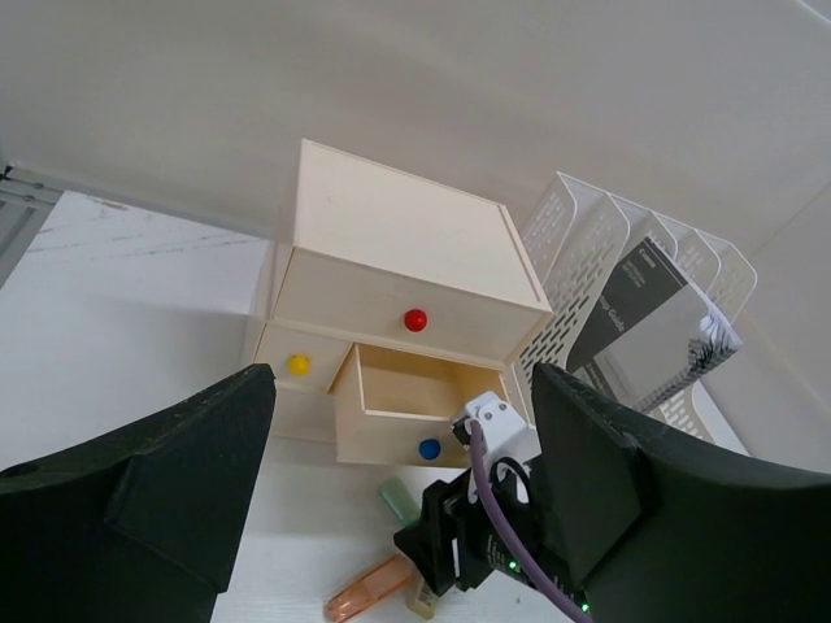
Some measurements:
**Range to the drawer at pixel (325, 353)?**
I'd say 44.2 centimeters.

**Approach-axis distance from fingertips to the yellow knob, please.**
Roughly 16.4 centimeters ahead of the tips.

**How far laterally do the gripper fingers have to travel to be aligned with the yellow knob?**
Probably 9.7 centimeters left.

**Please report the left/right offset of the drawer at pixel (325, 353) from the gripper.**
Maybe 7.5 centimeters left.

